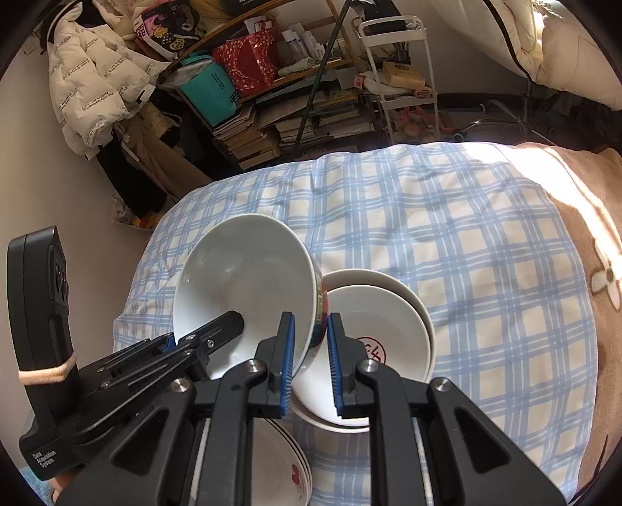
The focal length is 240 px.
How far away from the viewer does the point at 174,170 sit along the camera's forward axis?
93.0cm

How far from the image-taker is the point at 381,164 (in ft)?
1.073

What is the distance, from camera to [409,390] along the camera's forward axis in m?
0.069

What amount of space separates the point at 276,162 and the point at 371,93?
1.810ft

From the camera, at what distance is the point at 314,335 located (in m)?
0.103

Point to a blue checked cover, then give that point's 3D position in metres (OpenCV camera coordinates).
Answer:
[466,253], at (0.164, -0.005, 0.213)

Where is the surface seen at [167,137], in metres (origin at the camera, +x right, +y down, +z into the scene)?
(-0.642, -0.542, 0.840)

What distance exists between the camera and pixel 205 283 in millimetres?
159

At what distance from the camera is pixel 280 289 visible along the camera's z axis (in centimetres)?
15.7

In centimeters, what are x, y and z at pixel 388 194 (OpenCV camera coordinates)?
(10.0, -8.2, 29.0)

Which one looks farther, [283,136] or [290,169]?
[283,136]

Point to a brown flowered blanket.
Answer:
(583, 195)

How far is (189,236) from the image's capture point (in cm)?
42.3

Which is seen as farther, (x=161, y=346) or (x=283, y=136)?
(x=283, y=136)

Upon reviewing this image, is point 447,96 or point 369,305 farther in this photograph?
point 447,96

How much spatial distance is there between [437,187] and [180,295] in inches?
12.05

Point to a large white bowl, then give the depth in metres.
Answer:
[241,280], 0.165 metres

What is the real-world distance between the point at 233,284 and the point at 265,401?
0.111 m

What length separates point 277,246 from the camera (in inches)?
5.82

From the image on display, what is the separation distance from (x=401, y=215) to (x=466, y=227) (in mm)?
82
